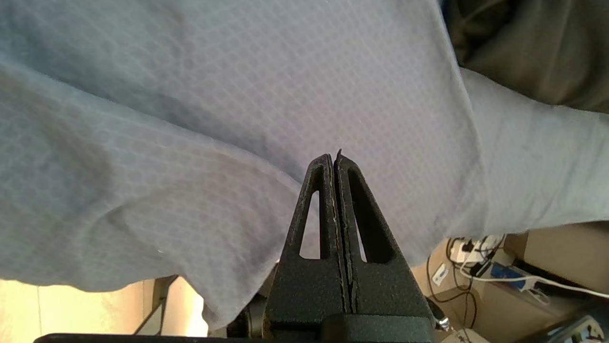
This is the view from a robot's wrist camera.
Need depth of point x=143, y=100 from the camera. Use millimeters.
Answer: 155 mm
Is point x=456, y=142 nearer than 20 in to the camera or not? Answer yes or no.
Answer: yes
